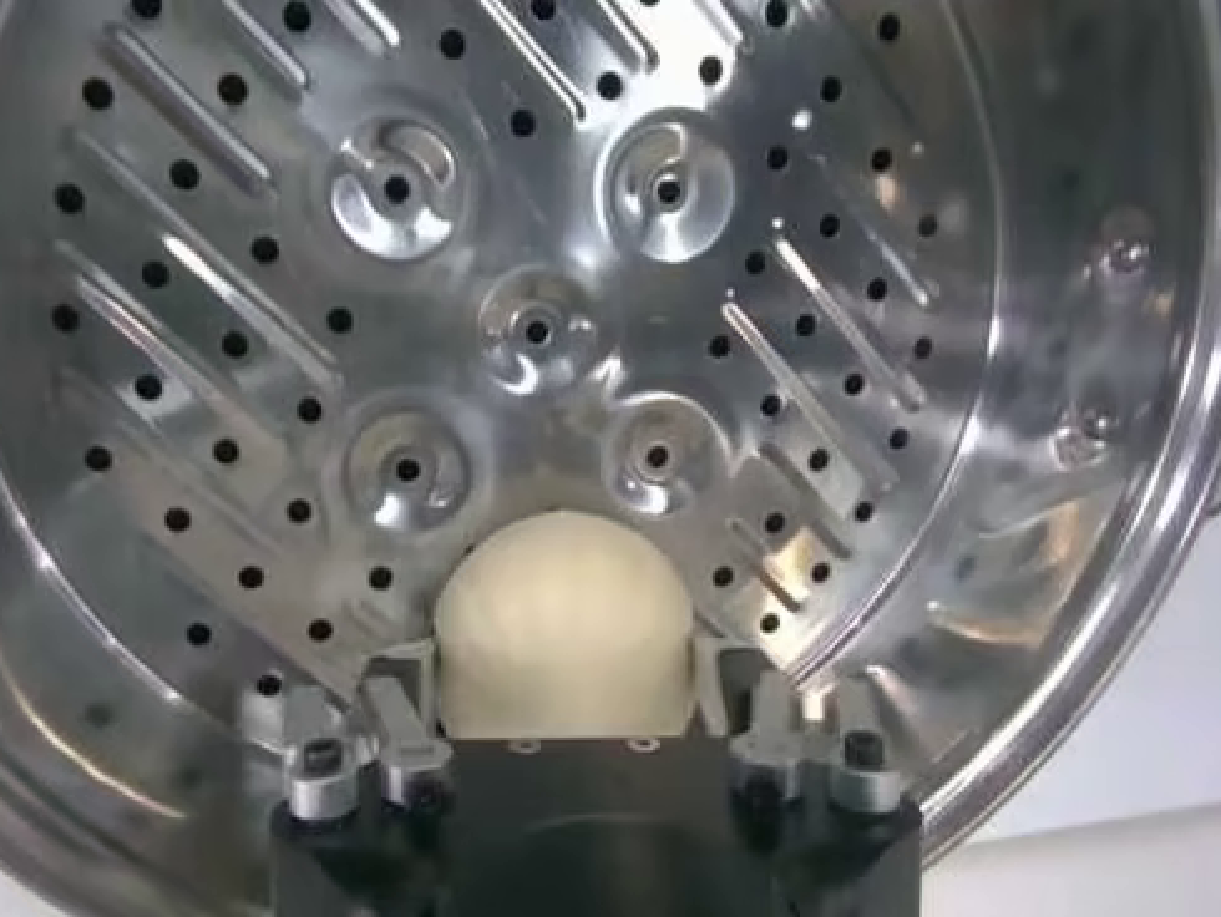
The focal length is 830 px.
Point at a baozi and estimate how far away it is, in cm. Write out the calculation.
Pixel: (561, 624)
Edge pixels: (434, 625), (693, 625)
Apparent size = 693 - 434 = 259 px
True size ≈ 7.5 cm
Distance = focal length × true size / apparent size = 830 × 7.5 / 259 = 24.0 cm
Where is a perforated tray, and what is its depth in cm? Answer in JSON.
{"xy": [98, 375], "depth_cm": 20.7}
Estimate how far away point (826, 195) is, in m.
0.230
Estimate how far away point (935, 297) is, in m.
0.240
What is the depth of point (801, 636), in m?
0.270
